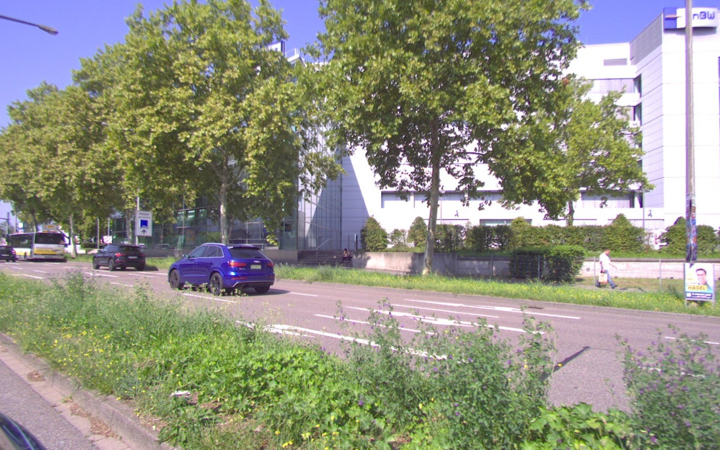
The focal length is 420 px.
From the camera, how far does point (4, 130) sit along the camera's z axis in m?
44.3

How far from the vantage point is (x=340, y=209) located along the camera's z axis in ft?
196

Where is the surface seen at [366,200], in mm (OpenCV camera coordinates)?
(895, -3223, 59164)

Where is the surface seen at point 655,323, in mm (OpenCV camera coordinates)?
(6194, 2009, 8757)

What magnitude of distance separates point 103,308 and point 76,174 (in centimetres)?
3026

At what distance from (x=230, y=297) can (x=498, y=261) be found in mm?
17741

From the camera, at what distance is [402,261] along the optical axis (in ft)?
92.4

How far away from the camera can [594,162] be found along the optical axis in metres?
34.5

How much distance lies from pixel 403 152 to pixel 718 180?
1966 inches

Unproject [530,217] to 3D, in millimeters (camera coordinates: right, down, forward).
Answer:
(20606, -852, 50963)

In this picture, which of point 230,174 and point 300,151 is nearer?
point 300,151

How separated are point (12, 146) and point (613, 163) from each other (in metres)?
54.2

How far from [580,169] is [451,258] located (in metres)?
12.4

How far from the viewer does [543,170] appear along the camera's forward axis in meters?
14.7

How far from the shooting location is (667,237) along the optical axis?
84.6 feet

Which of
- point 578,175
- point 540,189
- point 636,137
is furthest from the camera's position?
point 636,137

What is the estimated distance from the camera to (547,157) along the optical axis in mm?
15195

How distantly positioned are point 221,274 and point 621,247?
24.3 metres

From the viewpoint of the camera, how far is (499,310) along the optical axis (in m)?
10.5

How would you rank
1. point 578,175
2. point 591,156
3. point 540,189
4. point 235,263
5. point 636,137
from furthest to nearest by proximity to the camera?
point 636,137 > point 591,156 > point 540,189 > point 578,175 > point 235,263

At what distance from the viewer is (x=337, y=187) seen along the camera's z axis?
196 ft

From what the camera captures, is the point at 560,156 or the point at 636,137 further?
the point at 636,137

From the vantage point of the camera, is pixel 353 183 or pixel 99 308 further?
pixel 353 183
